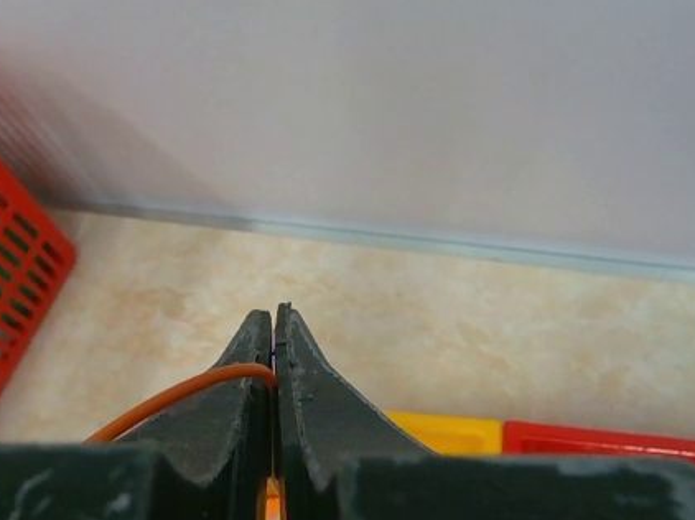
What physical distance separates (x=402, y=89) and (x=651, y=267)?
0.791 ft

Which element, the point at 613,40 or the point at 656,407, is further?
the point at 656,407

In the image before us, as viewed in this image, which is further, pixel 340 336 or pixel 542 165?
pixel 340 336

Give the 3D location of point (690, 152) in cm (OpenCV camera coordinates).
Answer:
(19.9, -6.3, 38.8)

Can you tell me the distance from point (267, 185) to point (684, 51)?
0.32 metres

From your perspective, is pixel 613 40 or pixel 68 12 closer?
pixel 613 40

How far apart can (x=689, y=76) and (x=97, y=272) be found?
0.51 meters

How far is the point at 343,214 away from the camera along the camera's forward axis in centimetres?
55.8

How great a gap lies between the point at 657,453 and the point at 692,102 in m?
0.19

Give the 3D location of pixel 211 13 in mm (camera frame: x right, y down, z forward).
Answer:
(-81, -146, 372)

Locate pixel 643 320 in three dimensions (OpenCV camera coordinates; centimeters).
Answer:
(21.0, 4.3, 48.1)

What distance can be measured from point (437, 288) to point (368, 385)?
0.10 meters

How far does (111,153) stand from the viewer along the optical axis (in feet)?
1.85

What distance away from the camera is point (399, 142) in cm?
44.5

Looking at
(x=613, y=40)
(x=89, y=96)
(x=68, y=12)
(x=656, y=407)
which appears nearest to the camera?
(x=613, y=40)

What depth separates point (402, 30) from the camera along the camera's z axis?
35.1cm

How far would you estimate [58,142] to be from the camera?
57.1 centimetres

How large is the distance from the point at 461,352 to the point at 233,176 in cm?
23.8

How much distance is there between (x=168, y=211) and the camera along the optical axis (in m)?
0.63

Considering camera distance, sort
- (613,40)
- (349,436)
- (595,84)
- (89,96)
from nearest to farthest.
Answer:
(349,436) < (613,40) < (595,84) < (89,96)

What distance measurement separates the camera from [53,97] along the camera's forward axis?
1.647ft

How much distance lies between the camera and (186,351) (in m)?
0.55

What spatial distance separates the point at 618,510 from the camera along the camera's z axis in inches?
1.33
